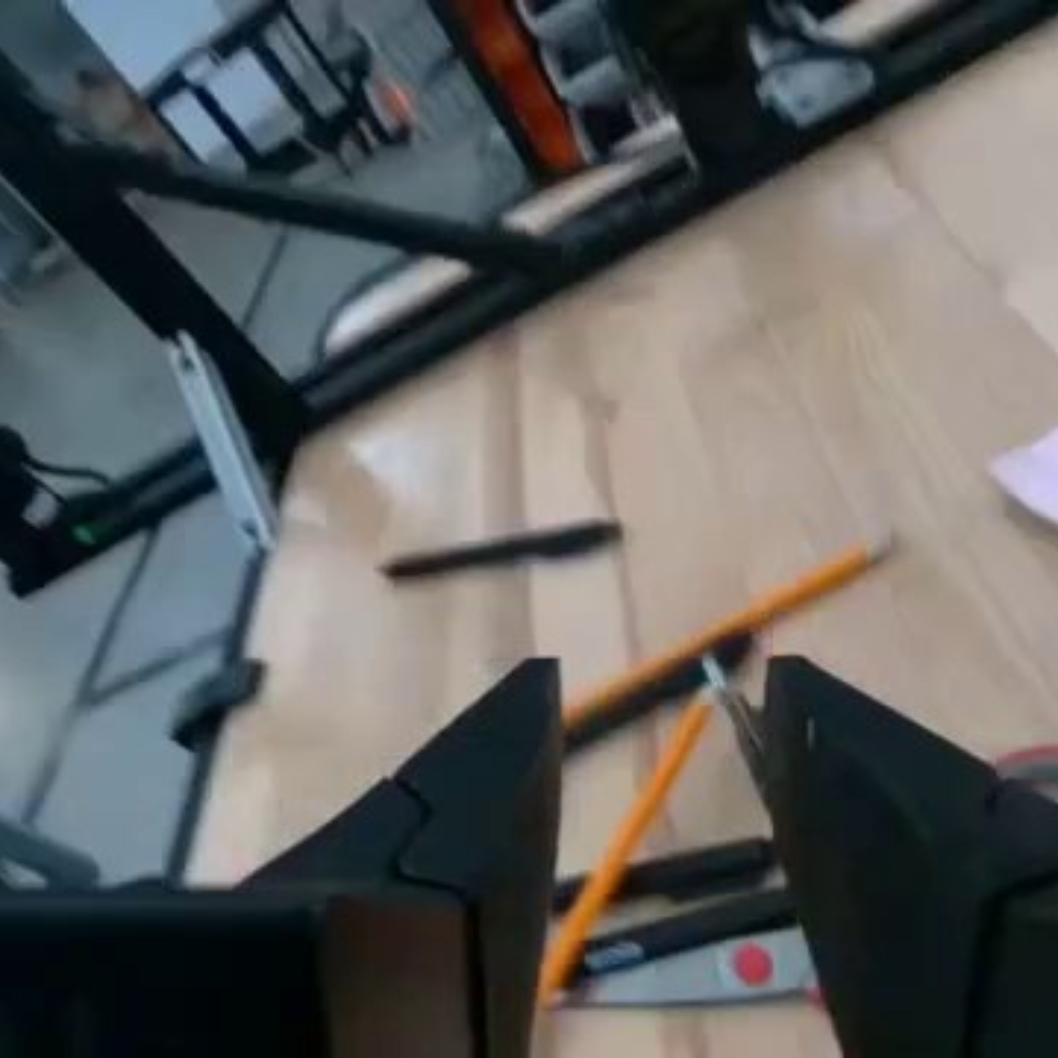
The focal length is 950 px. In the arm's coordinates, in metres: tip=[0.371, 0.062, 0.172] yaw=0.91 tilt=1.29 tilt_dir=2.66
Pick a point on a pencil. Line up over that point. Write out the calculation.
Pencil: at (571, 938)
Going straight down, the gripper lands: below the image
Offset right in the image ≈ -0.107 m
Offset up in the image ≈ 0.069 m
Image right, in the arm's axes = (cos(yaw), sin(yaw)) = (cos(0.91), sin(0.91)) = (0.614, 0.790)
Image up, in the arm's axes = (-sin(yaw), cos(yaw)) = (-0.790, 0.614)
Move = offset right · image right + offset up · image up = -0.107 · (0.614, 0.790) + 0.069 · (-0.790, 0.614) = (-0.120, -0.042) m
Goal = tip + move = (0.371, 0.062) + (-0.120, -0.042) = (0.251, 0.020) m
Distance to move = √((-0.120)² + (-0.042)²) = 0.127 m
Lined up to begin with (within 0.02 m)? 0.127 ≥ 0.02, so no
